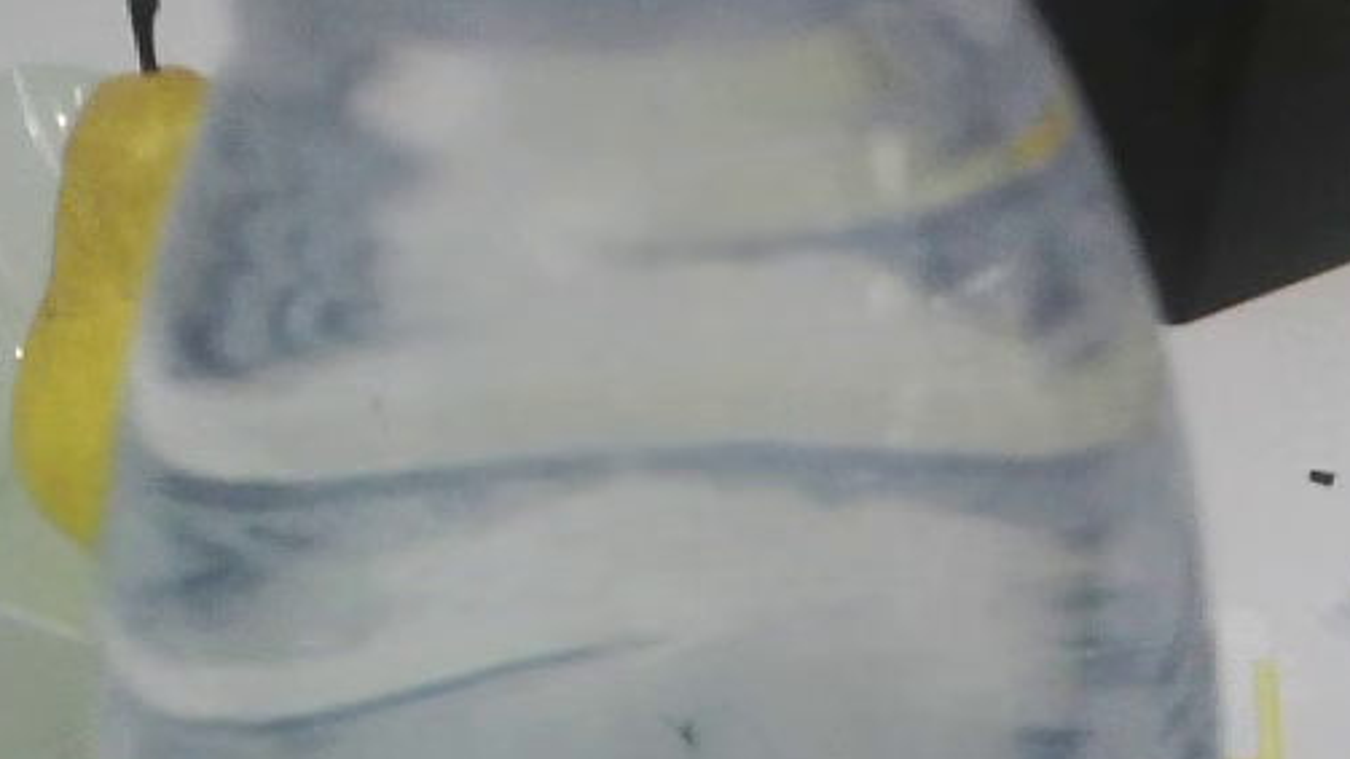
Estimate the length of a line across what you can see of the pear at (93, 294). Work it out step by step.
Physical span ~ 8.0 cm
Endpoints: (42, 507), (154, 46)
Span in the image = sqrt((154 - 42)**2 + (507 - 46)**2) = 474 px
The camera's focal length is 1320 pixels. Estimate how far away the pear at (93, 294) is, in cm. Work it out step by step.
Depth = focal length * physical span / span in the image = 1320 * 8.0 / 474 = 22.3 cm
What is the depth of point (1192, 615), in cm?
23.9
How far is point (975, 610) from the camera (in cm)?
23.8
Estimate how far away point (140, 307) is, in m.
0.218
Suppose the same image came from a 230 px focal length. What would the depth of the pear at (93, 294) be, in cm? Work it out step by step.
Depth = focal length * physical span / span in the image = 230 * 8.0 / 474 = 3.9 cm
